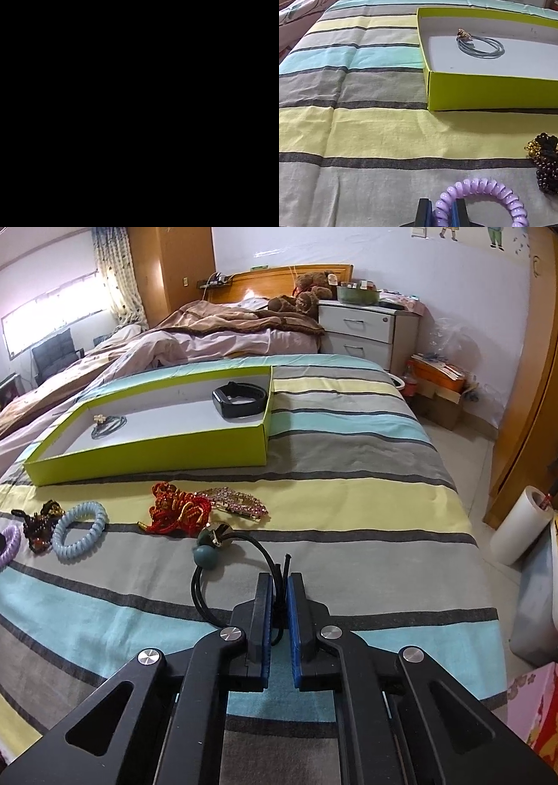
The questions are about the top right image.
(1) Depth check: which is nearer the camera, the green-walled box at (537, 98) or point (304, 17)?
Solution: the green-walled box at (537, 98)
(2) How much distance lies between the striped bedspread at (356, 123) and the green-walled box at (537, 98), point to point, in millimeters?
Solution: 143 millimeters
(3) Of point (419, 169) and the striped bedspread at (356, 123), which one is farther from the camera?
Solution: the striped bedspread at (356, 123)
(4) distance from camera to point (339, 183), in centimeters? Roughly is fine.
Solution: 13 centimeters
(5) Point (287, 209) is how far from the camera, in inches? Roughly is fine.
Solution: 5 inches
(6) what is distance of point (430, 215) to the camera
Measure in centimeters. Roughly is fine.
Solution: 11 centimeters
